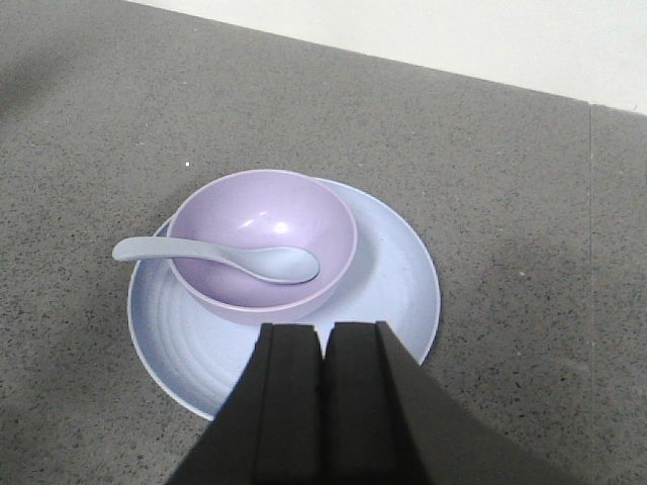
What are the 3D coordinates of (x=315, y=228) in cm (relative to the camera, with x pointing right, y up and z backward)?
(-0.6, -0.4, -39.9)

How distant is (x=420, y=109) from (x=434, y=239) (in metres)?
0.199

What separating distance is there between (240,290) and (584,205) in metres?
0.326

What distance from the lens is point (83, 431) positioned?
1.024ft

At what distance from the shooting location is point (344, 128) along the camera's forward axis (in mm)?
537

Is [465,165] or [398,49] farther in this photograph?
[398,49]

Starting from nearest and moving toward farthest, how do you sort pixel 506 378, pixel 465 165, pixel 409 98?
pixel 506 378 → pixel 465 165 → pixel 409 98

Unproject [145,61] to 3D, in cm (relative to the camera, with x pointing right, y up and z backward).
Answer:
(-21.7, 19.8, -61.6)

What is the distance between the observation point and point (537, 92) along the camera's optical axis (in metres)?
0.602

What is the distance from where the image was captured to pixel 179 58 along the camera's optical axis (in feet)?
2.050

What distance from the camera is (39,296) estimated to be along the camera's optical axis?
0.379m

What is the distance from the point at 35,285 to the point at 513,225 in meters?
0.394

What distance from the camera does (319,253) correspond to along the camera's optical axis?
392 millimetres

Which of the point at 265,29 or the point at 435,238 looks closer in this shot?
the point at 435,238

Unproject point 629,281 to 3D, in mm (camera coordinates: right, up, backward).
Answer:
(248, -47, -412)

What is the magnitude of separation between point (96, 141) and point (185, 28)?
251mm

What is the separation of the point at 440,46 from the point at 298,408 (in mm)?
597

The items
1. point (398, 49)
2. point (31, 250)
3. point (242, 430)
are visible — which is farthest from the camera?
point (398, 49)

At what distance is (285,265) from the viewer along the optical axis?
38.9cm

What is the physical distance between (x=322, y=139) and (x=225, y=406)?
0.455 metres

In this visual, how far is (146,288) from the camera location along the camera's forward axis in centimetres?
36.1

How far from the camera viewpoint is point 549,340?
14.58 inches

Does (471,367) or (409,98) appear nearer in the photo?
(471,367)
